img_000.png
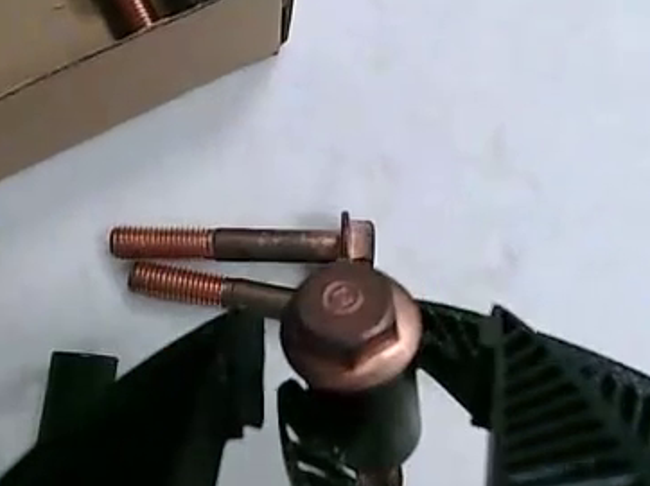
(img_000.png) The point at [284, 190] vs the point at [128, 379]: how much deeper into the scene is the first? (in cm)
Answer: 13.0 cm
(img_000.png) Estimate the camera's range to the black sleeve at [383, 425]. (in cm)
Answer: 13.1 cm
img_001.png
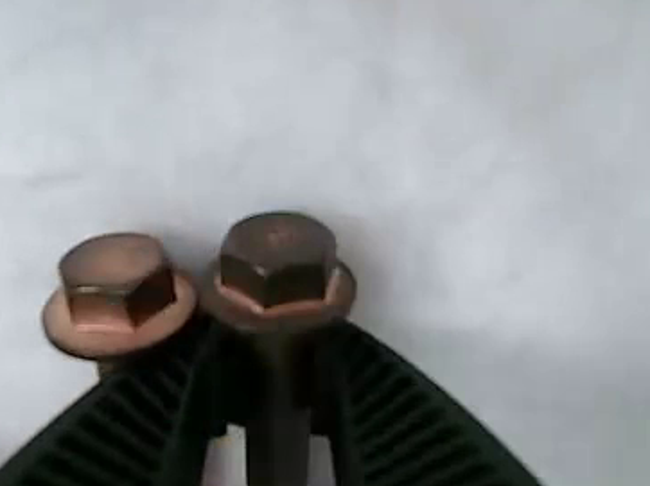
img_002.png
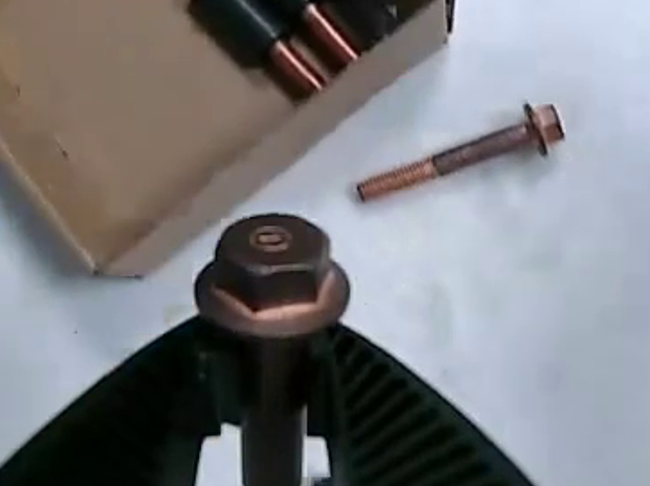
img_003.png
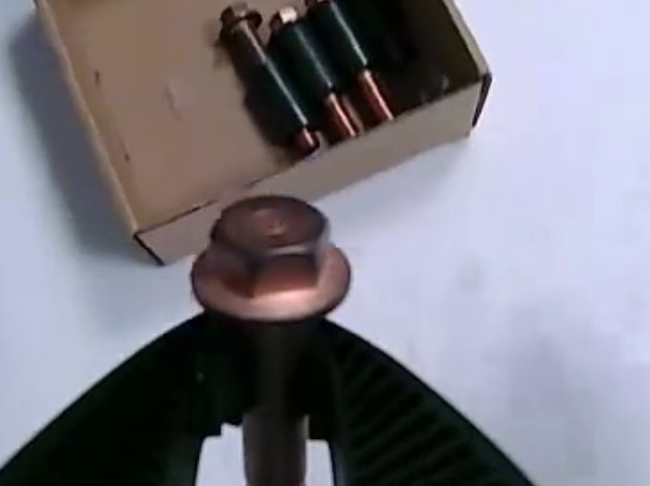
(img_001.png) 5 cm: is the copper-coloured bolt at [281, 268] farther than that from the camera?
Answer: yep
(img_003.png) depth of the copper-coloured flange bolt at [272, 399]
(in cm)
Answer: 12.9 cm
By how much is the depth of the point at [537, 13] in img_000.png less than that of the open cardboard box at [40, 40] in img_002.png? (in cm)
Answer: 6.4 cm
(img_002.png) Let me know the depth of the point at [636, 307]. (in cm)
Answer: 28.7 cm
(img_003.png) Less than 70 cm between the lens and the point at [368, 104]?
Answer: yep
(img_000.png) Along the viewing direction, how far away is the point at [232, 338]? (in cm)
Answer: 12.5 cm
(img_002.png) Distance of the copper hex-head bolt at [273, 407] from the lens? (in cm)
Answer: 12.8 cm
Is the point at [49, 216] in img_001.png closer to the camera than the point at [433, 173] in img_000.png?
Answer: yep
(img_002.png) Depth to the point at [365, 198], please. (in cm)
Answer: 29.8 cm
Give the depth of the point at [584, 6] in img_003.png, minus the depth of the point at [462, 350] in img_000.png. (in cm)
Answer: 24.3 cm
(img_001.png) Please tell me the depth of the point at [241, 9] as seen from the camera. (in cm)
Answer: 10.9 cm
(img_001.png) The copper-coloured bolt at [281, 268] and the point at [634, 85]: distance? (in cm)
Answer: 5.4 cm
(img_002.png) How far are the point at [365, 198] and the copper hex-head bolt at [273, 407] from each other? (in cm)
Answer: 17.7 cm
